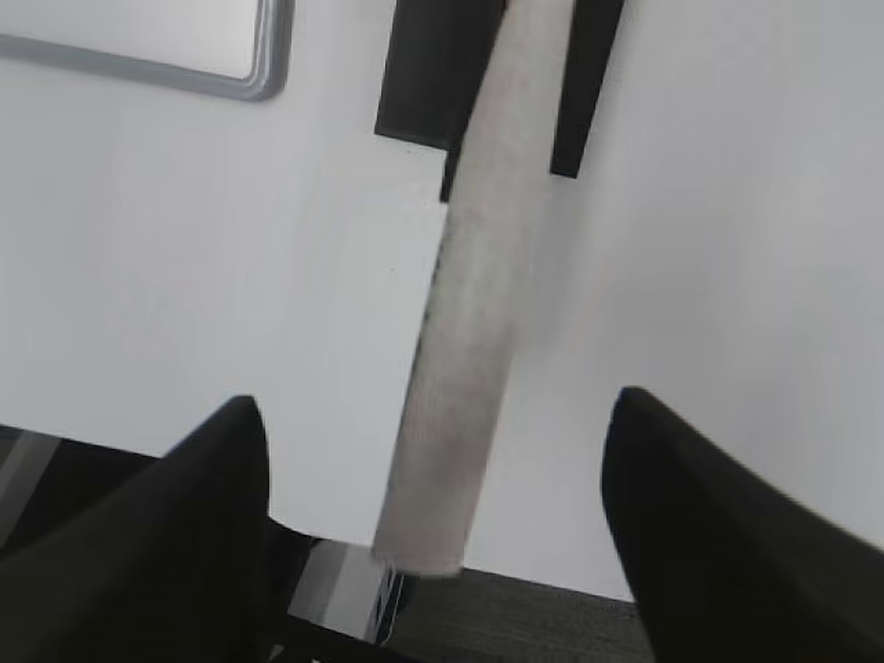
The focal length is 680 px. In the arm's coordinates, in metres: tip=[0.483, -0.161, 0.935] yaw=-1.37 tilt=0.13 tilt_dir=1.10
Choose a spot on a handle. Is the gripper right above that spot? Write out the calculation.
Handle: at (477, 276)
Going straight down, the gripper lands at: (442, 420)
Error right in the image ~ 0.006 m
Error up in the image ~ 0.027 m
Image right, in the arm's axes = (cos(yaw), sin(yaw)) = (cos(-1.37), sin(-1.37)) = (0.199, -0.980)
Image up, in the arm's axes = (-sin(yaw), cos(yaw)) = (0.980, 0.199)
Move = error right * image right + error up * image up = 0.006 * (0.199, -0.980) + 0.027 * (0.980, 0.199) = (0.028, -0.001) m
Target = tip + move = (0.483, -0.161) + (0.028, -0.001) = (0.511, -0.162) m
Distance to move = sqrt(0.028**2 + (-0.001)**2) = 0.028 m
Lined up (within 0.02 m)? 0.028 >= 0.02, so no
